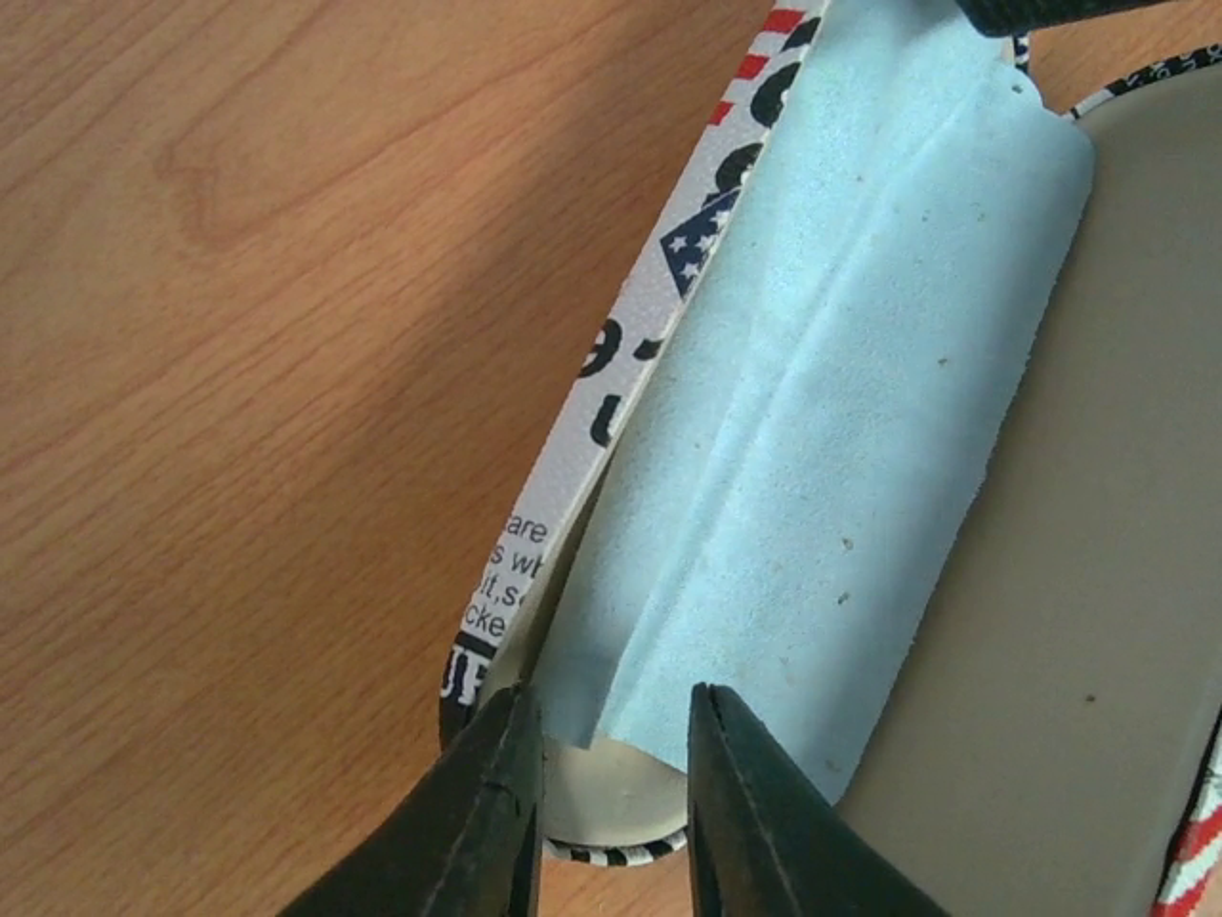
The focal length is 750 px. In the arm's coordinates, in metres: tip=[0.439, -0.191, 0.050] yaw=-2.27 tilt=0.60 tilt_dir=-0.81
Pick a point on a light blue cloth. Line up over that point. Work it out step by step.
Light blue cloth: at (795, 476)
Where the gripper would land: (609, 718)
Offset right in the image ~ 0.032 m
Offset up in the image ~ 0.036 m
Image right, in the arm's axes = (cos(yaw), sin(yaw)) = (cos(-2.27), sin(-2.27)) = (-0.644, -0.765)
Image up, in the arm's axes = (-sin(yaw), cos(yaw)) = (0.765, -0.644)
Move = offset right * image right + offset up * image up = 0.032 * (-0.644, -0.765) + 0.036 * (0.765, -0.644) = (0.007, -0.048) m
New position = tip + move = (0.439, -0.191) + (0.007, -0.048) = (0.446, -0.239) m
Length of the move = sqrt(0.007**2 + (-0.048)**2) = 0.049 m
Lined up before moving (within 0.02 m)? 0.049 >= 0.02, so no
